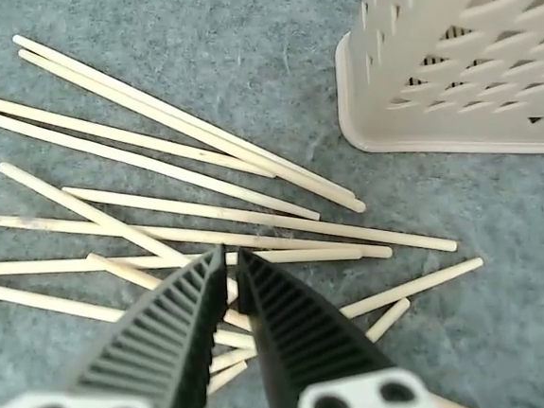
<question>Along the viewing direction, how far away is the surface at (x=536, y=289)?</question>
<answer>Looks like 0.213 m.</answer>
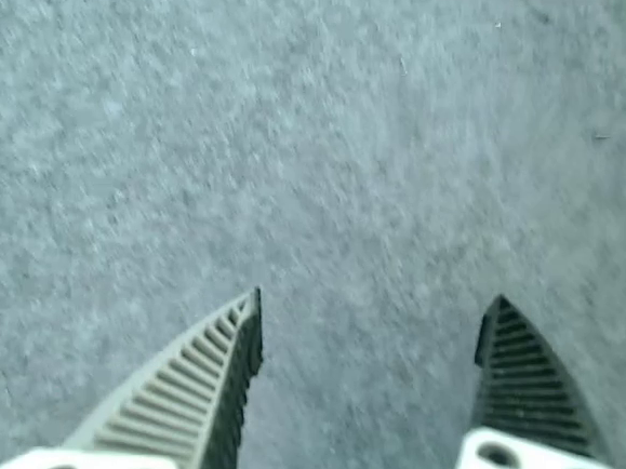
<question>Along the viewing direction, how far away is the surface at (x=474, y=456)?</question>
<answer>Looks like 0.072 m.</answer>
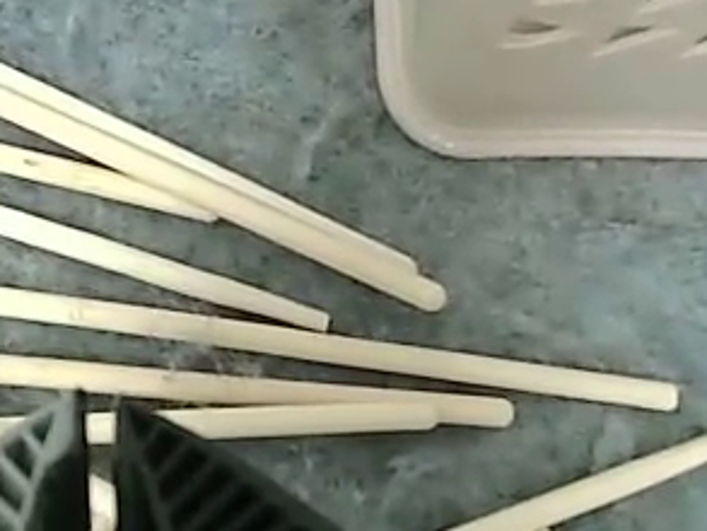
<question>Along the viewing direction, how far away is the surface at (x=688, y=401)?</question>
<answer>Looks like 0.226 m.</answer>
